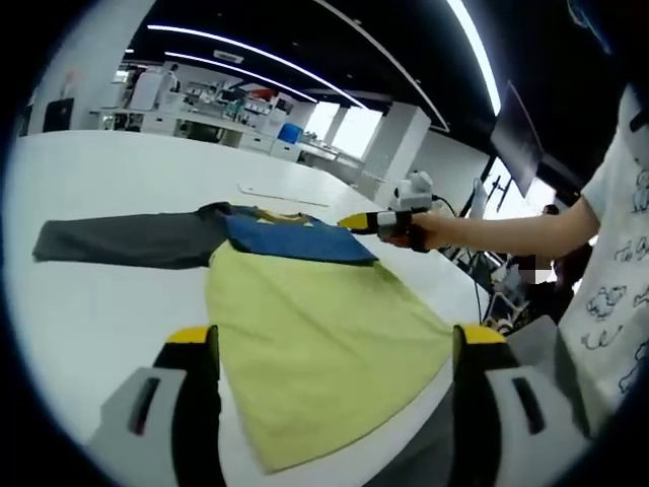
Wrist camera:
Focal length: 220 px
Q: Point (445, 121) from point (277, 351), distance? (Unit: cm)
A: 543.1 cm
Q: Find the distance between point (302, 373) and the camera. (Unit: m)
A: 0.177 m
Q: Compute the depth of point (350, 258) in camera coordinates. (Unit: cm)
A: 42.4 cm
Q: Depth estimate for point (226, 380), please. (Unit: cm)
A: 13.5 cm
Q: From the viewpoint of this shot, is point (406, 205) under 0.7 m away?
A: yes
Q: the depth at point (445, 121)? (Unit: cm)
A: 395.7 cm
